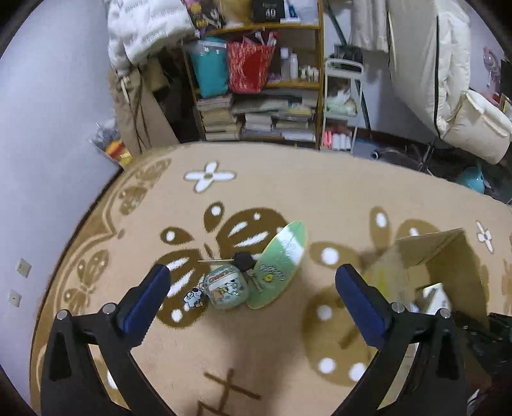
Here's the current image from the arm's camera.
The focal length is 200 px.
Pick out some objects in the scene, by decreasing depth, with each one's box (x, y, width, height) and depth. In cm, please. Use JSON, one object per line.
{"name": "stack of books", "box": [276, 119, 34, 10], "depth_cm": 105.6}
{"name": "stack of books", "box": [196, 94, 46, 47], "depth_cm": 104.6}
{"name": "stack of books", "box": [244, 113, 29, 19], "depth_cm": 104.4}
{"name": "brown pants", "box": [108, 68, 71, 88], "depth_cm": 93.8}
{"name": "wooden shelf", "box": [264, 80, 56, 9], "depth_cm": 84.0}
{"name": "white bottle", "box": [280, 47, 10, 34], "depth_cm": 83.0}
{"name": "white bottle", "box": [290, 53, 9, 27], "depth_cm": 81.8}
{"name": "red bag", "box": [228, 42, 48, 51], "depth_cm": 71.1}
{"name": "teal bag", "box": [187, 37, 42, 61], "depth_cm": 70.5}
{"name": "white rolling cart", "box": [322, 59, 42, 94], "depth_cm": 67.2}
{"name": "green surfboard-shaped object", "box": [246, 221, 61, 88], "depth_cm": 26.7}
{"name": "round cartoon pouch", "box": [204, 265, 45, 44], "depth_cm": 24.0}

